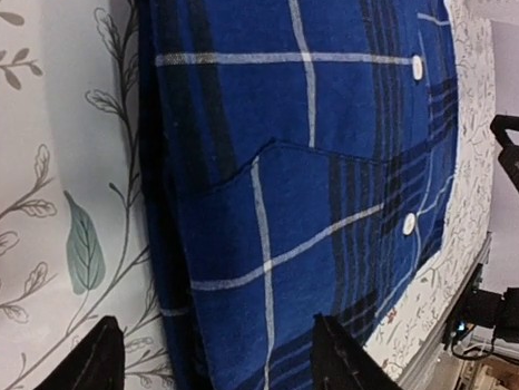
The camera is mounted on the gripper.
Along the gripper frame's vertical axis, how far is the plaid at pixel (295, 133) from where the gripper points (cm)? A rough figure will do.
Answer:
The gripper should go 4cm up.
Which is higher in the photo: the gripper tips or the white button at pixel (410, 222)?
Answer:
In the photo, the white button at pixel (410, 222) appears higher than the gripper tips.
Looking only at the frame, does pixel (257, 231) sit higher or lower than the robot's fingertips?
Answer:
In the frame, pixel (257, 231) appears higher than the robot's fingertips.
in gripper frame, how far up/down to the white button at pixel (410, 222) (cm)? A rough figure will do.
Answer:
It's 4cm down.
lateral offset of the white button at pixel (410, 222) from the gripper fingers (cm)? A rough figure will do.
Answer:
Probably 11cm right.
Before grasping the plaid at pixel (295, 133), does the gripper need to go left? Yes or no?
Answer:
No
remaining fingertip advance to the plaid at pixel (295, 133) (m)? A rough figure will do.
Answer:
Looks like 0.05m.
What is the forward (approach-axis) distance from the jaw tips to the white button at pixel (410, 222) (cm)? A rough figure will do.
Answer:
Close to 9cm.
